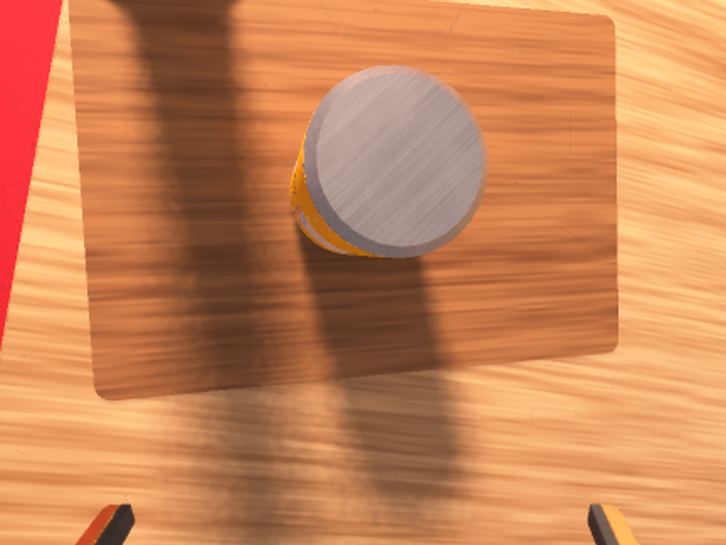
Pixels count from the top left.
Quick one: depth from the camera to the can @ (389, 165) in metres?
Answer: 0.173 m
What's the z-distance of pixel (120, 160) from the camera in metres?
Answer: 0.272 m
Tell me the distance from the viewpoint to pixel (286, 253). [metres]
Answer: 0.289 m
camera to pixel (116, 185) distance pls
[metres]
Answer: 0.273 m
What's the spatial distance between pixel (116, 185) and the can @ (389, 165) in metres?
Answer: 0.168 m
